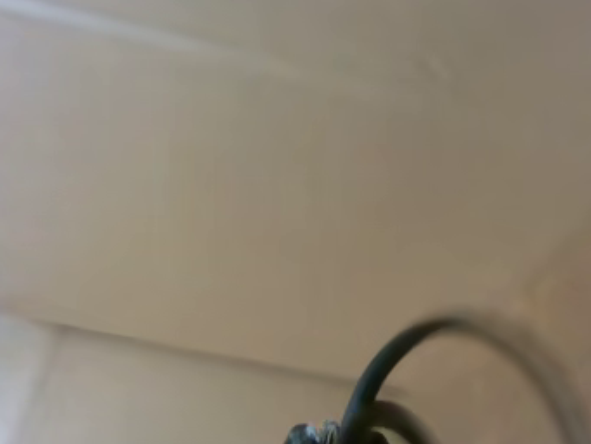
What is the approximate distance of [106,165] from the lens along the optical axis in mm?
604

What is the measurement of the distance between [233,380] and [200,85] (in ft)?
2.30

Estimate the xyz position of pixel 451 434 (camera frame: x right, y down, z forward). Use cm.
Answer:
(23.1, 31.4, 79.7)

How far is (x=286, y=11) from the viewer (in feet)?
1.38

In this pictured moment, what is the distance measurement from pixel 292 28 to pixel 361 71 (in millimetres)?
64

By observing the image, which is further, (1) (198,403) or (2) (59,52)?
(1) (198,403)

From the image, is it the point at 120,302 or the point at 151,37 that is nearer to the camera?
the point at 151,37

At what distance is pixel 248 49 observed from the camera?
1.485 feet

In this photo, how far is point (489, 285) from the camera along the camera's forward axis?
2.207 feet

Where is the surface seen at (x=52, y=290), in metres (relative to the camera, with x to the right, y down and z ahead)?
(-0.362, 0.104, 0.882)

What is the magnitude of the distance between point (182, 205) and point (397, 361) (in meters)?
0.46

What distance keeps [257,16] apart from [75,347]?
0.84 meters

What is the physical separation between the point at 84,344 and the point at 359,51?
0.86m

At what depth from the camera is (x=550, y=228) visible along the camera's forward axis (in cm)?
56.9

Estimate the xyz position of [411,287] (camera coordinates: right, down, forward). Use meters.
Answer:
(0.149, 0.083, 0.704)

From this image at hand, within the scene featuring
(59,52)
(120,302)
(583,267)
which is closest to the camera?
(59,52)

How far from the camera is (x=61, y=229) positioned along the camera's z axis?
0.73 m

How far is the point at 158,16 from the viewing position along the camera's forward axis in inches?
17.44

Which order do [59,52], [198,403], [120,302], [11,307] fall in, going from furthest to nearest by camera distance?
[198,403]
[11,307]
[120,302]
[59,52]

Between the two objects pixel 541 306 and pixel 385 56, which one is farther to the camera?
pixel 541 306

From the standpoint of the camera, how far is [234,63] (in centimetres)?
46.6

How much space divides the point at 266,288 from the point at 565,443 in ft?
1.35

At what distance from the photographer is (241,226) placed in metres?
0.66
